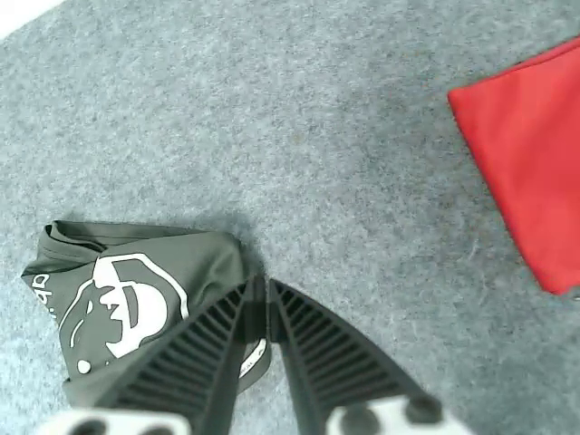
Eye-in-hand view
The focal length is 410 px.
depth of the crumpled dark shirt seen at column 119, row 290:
290 millimeters
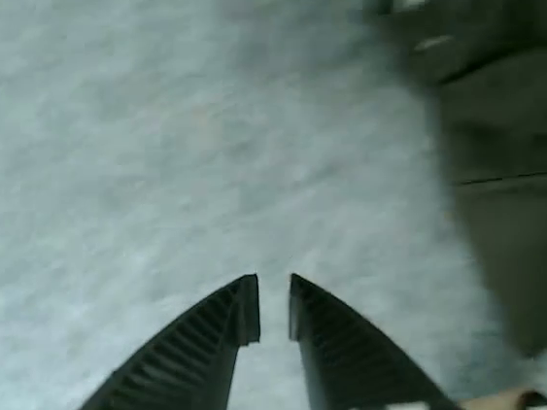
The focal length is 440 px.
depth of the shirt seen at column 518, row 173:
202 millimeters
